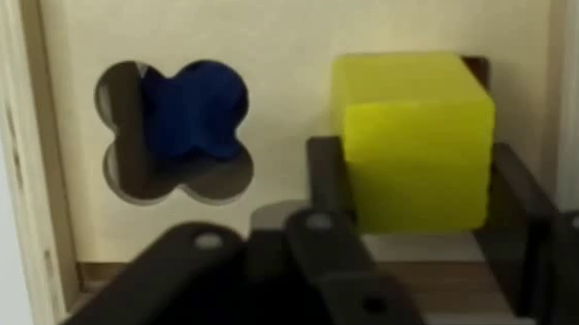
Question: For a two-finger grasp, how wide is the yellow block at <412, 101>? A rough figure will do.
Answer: 3 cm

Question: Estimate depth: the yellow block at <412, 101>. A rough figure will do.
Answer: 15 cm

